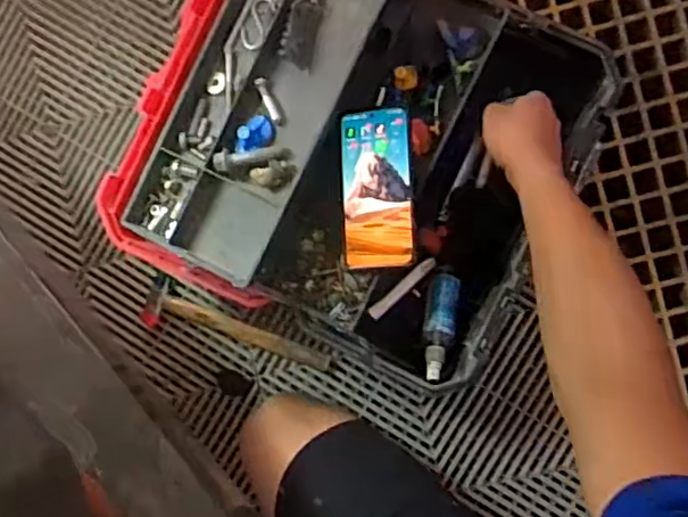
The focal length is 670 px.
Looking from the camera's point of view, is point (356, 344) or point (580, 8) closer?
point (356, 344)

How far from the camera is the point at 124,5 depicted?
0.93 meters

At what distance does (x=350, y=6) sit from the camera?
684 mm

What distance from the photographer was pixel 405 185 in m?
0.66

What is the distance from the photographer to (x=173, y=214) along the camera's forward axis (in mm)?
696

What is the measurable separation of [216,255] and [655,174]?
1.817 feet

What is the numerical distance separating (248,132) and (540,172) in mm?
282

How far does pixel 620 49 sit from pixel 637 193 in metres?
0.18

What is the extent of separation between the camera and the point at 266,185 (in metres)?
0.67

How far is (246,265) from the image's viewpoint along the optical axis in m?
0.67

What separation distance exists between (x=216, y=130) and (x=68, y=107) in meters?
0.35

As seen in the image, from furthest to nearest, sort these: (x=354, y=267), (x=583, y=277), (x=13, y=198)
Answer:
1. (x=13, y=198)
2. (x=354, y=267)
3. (x=583, y=277)

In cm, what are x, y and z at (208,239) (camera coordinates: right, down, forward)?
(-13.7, -1.9, 69.5)

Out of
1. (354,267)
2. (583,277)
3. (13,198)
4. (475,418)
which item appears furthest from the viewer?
(13,198)

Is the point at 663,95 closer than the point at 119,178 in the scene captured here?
No

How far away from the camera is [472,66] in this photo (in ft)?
2.28

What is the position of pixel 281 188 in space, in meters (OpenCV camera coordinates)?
(-0.061, -0.069, 0.673)

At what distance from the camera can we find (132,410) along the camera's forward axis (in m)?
0.52

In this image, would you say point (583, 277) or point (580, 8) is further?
point (580, 8)

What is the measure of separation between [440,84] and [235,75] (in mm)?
209

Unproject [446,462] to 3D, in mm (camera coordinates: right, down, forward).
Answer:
(129, 256, 831)

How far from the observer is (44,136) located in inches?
36.78

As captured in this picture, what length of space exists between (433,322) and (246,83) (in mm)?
322
